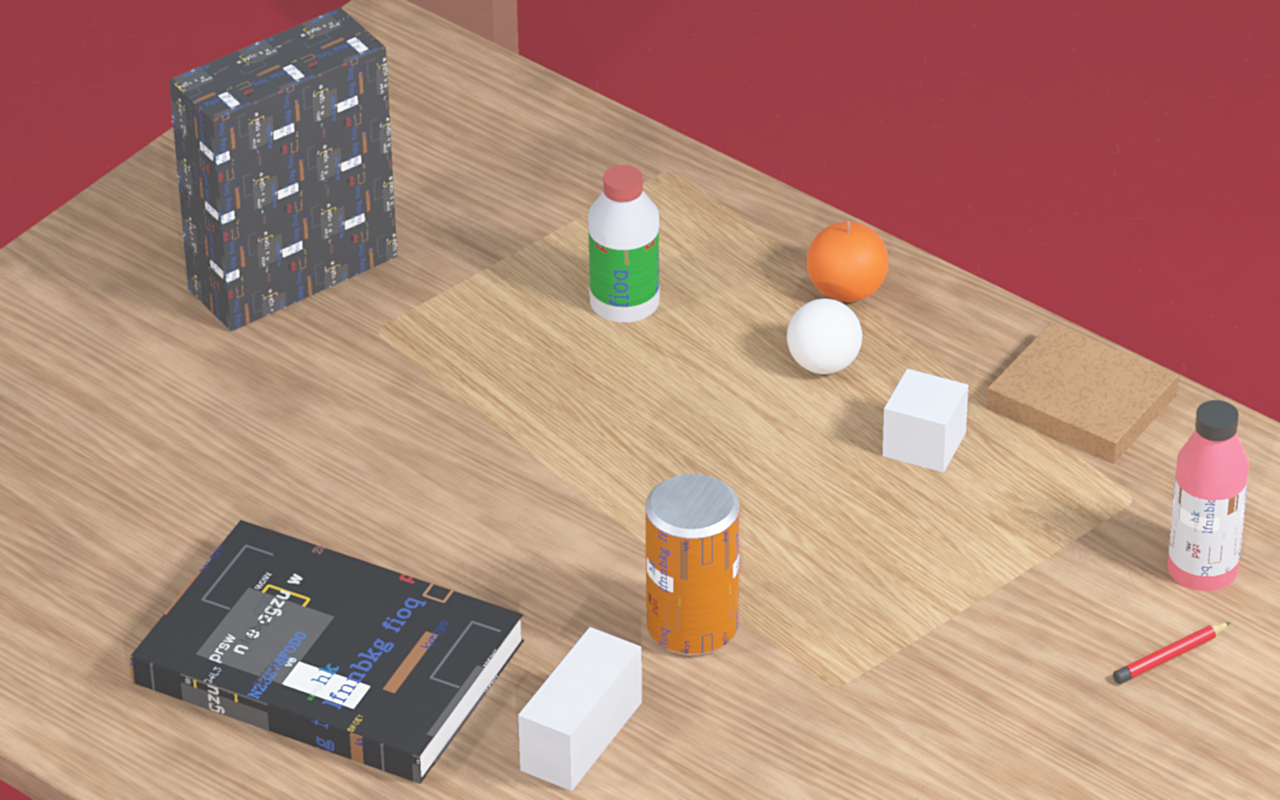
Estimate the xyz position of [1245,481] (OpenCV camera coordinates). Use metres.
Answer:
(0.431, 0.058, 3.398)

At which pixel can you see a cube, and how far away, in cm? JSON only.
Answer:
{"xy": [925, 420], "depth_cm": 352.2}

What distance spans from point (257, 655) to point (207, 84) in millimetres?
467

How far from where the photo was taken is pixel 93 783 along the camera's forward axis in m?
3.313

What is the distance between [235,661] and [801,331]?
20.72 inches

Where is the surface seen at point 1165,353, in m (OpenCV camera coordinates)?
(0.560, -0.050, 5.084)

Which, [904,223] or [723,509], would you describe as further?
[904,223]

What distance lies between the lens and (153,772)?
3.321 m

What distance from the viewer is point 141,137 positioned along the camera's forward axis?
17.651ft

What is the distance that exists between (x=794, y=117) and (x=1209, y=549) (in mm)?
2034

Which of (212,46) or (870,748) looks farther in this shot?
(212,46)

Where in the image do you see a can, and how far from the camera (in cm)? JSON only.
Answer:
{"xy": [692, 564], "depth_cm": 334.0}

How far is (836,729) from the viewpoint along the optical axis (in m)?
3.347

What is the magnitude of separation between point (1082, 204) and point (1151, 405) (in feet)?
5.643

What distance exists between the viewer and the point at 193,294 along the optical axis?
370.9 cm

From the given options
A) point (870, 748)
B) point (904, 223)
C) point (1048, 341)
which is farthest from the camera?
point (904, 223)

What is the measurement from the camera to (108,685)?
11.109 ft

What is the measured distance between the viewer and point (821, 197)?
5288mm

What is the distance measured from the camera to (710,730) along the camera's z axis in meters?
3.347
